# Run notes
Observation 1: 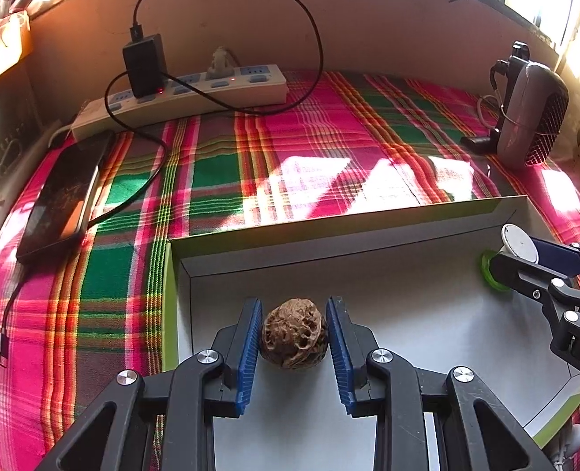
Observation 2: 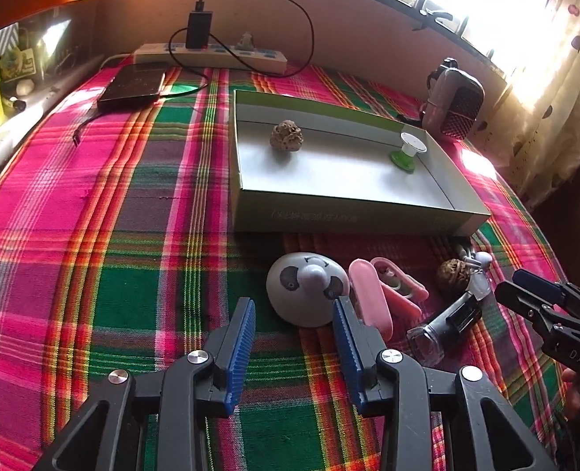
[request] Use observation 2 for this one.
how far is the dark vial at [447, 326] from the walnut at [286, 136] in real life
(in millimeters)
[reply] It comes to 187mm.
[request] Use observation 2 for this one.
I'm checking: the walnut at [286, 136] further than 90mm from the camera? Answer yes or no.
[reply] yes
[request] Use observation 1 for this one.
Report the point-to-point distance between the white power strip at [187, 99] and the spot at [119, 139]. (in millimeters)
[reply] Roughly 86mm.
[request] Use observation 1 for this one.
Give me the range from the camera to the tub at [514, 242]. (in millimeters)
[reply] I'd estimate 123mm.
